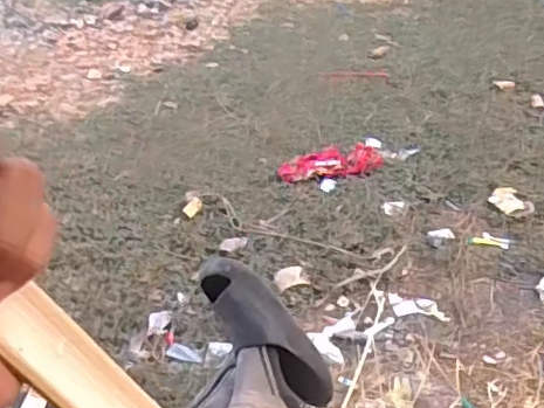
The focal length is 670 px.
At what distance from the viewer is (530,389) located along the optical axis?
43.47 inches

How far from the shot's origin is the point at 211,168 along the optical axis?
1762 millimetres

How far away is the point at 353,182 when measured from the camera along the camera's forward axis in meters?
1.644

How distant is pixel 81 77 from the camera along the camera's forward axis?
7.872 feet

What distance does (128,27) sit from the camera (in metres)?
2.848

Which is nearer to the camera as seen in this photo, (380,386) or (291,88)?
(380,386)

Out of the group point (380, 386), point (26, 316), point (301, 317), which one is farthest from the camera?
point (301, 317)

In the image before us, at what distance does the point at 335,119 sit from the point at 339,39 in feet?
2.312

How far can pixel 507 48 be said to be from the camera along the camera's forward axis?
2.307 meters

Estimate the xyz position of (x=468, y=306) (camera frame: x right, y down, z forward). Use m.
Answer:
(0.393, 0.206, 1.294)

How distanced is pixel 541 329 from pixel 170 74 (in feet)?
5.264

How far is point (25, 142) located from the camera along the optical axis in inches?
78.32

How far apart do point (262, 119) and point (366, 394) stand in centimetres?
104.5

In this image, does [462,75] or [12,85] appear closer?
[462,75]

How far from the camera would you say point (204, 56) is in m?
2.513

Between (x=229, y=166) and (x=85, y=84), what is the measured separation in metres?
0.831

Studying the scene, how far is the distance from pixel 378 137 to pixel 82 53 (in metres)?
1.331

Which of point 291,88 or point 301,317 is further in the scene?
point 291,88

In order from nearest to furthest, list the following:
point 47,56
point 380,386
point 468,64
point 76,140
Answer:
1. point 380,386
2. point 76,140
3. point 468,64
4. point 47,56

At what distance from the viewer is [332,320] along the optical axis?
1.293 metres

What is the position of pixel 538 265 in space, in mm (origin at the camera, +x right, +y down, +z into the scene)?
(570, 132, 1372)

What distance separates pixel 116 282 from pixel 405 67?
128.3 centimetres

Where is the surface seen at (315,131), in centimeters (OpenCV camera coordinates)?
(12.4, -20.4, 188.4)
